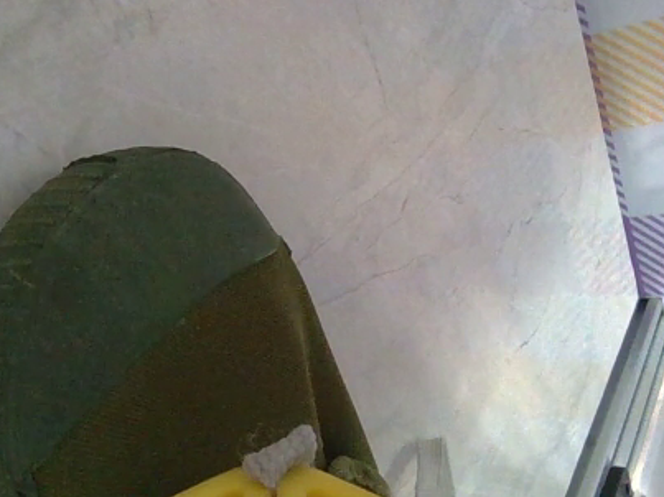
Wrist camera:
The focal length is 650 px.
Estimate the distance that separates point (444, 306) and point (389, 244). In m, please.
I'd say 0.054 metres.
For point (444, 306) and point (302, 9), whose distance to the camera is larger?
Point (444, 306) is more distant.
Range to point (246, 147) (m)?
About 0.216 metres from the camera.
Is point (389, 244) farther from the camera than point (661, 196), or is it the other way around?
Looks like point (661, 196).
Camera distance of point (485, 116) (m)?
Around 0.367 metres.
Say how far point (83, 318) is from point (661, 196). In m, please.
About 0.605 metres.
From the viewpoint of this shot, is point (83, 318) under 0.06 metres away? (yes/no)
no
